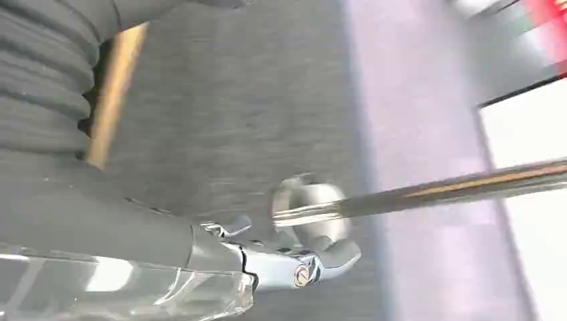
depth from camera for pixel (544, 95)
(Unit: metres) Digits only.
2.23
